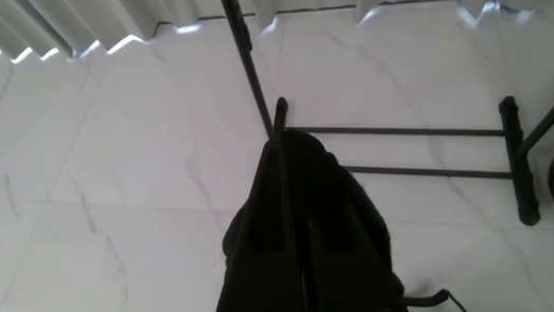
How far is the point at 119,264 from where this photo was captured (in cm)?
103.7

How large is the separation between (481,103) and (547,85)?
0.694 feet

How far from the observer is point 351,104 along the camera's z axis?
1.213 metres

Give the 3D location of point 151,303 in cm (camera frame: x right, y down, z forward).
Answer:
(-36.0, 42.2, 96.4)

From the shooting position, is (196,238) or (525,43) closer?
(196,238)

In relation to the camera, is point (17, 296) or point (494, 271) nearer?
point (494, 271)

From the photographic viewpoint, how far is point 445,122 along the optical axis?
112.6 centimetres

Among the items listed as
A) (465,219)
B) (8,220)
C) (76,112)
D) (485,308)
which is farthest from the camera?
(76,112)

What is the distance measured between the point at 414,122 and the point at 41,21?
1.588 m

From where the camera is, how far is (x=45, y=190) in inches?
48.30

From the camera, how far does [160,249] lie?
1.045 m

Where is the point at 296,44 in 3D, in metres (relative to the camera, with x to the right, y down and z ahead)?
(0.078, -0.452, 1.393)

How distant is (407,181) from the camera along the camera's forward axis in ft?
3.430

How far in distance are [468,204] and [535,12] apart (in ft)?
2.730

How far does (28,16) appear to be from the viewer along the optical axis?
1.380 m

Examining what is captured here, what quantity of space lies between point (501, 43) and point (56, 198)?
169.5cm

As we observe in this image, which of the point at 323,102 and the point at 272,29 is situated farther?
the point at 272,29

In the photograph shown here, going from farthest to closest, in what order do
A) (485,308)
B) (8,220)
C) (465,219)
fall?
(8,220), (465,219), (485,308)

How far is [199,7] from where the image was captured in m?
1.518

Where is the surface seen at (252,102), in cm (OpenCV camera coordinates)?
(-9.3, -20.0, 128.0)

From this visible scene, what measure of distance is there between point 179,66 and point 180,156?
1.463 feet

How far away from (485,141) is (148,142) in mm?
1132

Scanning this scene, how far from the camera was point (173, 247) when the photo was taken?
104.5cm
